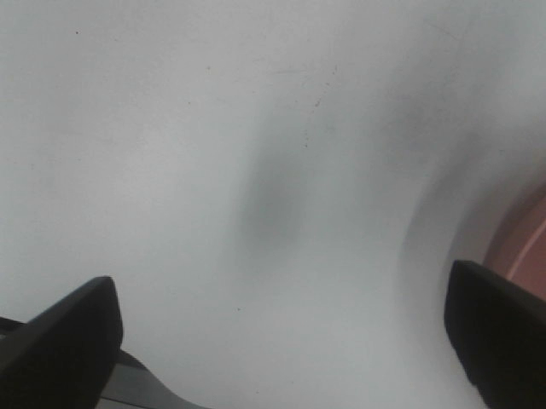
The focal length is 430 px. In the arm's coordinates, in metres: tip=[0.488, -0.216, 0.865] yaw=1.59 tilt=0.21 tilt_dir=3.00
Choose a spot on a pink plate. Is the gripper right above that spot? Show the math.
Pink plate: pixel (522, 247)
Going straight down, the gripper lands at: (262, 215)
Offset right in the image ≈ 0.134 m
Offset up in the image ≈ -0.014 m
Image right, in the arm's axes = (cos(yaw), sin(yaw)) = (cos(1.59), sin(1.59)) = (-0.019, 1.000)
Image up, in the arm's axes = (-sin(yaw), cos(yaw)) = (-1.000, -0.019)
Move = offset right × image right + offset up × image up = 0.134 × (-0.019, 1.000) + (-0.014) × (-1.000, -0.019) = (0.011, 0.134) m
New position = tip + move = (0.488, -0.216) + (0.011, 0.134) = (0.499, -0.082) m
Length of the move = √(0.011² + 0.134²) = 0.134 m
Lined up (within 0.02 m)? 0.134 ≥ 0.02, so no
